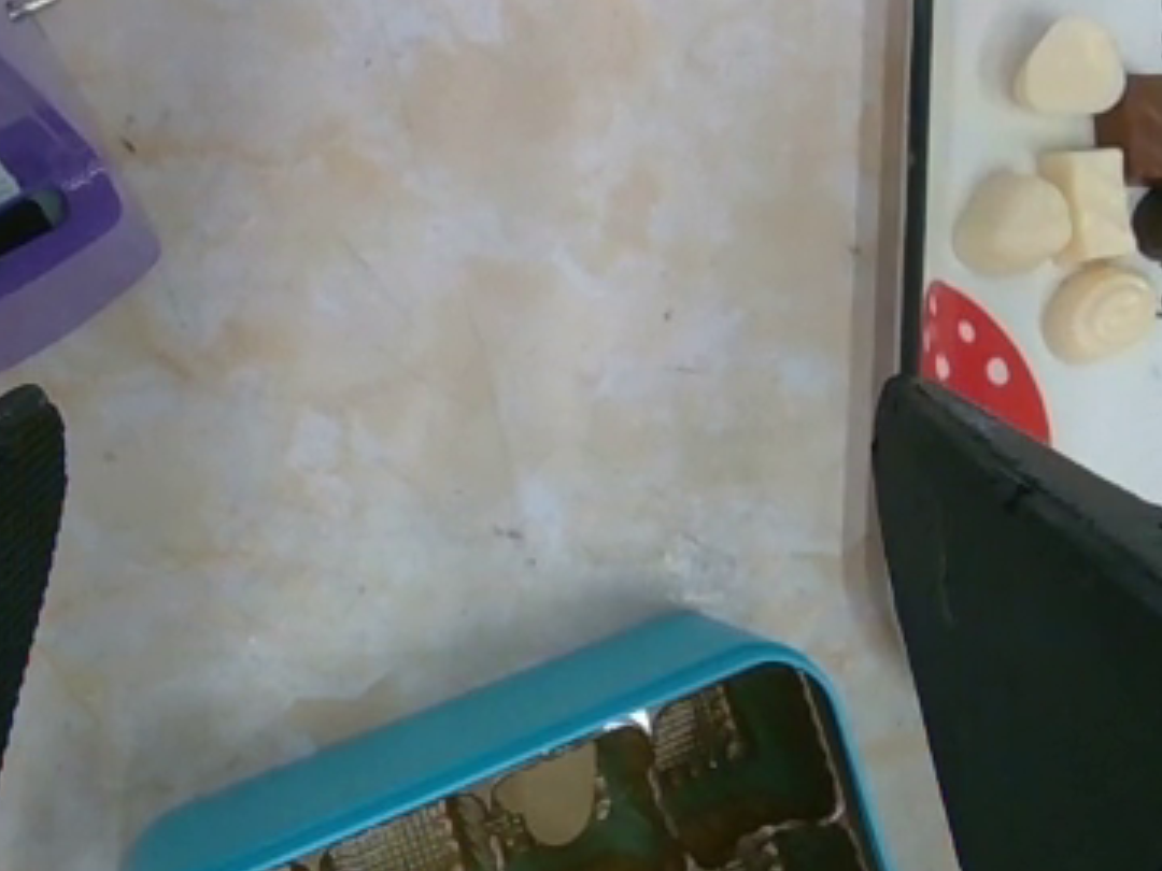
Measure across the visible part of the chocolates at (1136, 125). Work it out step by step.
Physical size ≈ 3.4 cm
Edge pixels: (1132, 75), (1142, 184)
Size in pixels = √((1142 - 1132)² + (184 - 75)²) = 109 px
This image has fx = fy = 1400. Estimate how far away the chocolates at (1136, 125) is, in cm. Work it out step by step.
Depth = focal length · physical size / size in pixels = 1400 · 3.4 / 109 = 43.7 cm
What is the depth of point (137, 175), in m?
0.377
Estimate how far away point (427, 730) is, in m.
0.362
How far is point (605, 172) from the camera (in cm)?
40.8
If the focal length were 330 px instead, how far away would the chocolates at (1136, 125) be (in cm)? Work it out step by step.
Depth = focal length · physical size / size in pixels = 330 · 3.4 / 109 = 10.3 cm
